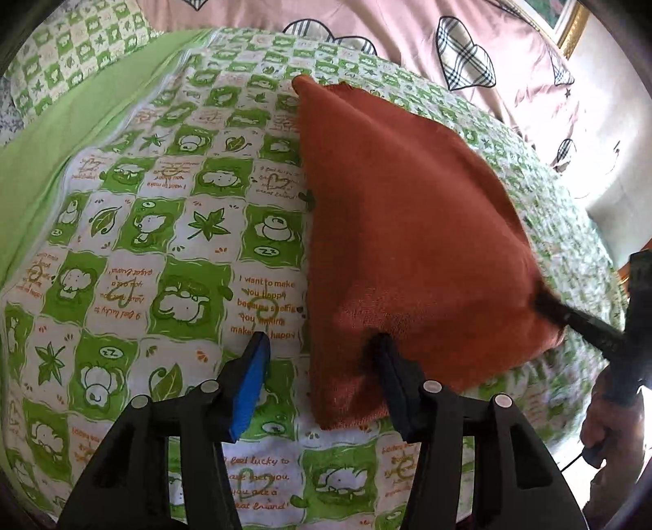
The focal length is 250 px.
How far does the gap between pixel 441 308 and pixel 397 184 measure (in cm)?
7.9

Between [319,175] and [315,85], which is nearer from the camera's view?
[319,175]

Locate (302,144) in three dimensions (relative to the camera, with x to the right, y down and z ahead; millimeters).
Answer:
(-13, -92, 162)

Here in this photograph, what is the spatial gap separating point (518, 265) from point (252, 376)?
0.631 feet

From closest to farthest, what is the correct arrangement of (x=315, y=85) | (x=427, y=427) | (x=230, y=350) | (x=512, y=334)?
(x=427, y=427) → (x=230, y=350) → (x=512, y=334) → (x=315, y=85)

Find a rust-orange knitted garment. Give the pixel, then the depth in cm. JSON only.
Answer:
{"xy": [412, 244], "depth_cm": 12.8}

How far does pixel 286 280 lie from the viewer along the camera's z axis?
0.138 meters

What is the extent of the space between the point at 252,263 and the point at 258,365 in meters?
0.061

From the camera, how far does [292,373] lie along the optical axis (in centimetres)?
11.3

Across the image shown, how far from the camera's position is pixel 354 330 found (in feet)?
0.357

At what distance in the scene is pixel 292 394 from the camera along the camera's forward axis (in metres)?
0.107

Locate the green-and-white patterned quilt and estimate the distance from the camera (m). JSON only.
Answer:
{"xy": [175, 261], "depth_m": 0.125}

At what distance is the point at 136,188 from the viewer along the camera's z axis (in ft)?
0.448

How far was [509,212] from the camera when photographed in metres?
0.201

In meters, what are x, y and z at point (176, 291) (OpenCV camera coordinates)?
(-0.075, 0.009, 0.116)

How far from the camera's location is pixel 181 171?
0.156 m

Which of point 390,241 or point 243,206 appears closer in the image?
point 390,241

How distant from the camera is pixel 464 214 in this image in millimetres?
154

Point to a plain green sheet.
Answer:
(61, 142)

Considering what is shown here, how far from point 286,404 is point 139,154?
21.5 centimetres
